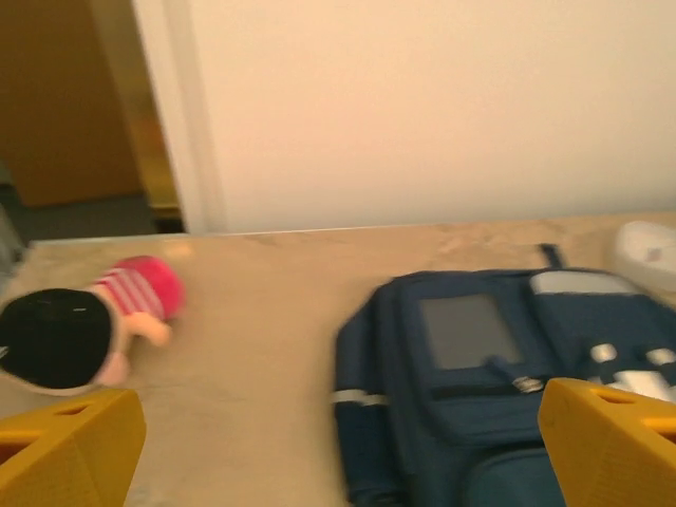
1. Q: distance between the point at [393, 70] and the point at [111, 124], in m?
1.746 m
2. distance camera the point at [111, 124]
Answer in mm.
1866 mm
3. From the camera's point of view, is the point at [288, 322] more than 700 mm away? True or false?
false
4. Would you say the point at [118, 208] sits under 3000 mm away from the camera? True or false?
true
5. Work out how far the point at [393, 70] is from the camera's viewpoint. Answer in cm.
55.0 cm
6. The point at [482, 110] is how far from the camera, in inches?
23.6 in
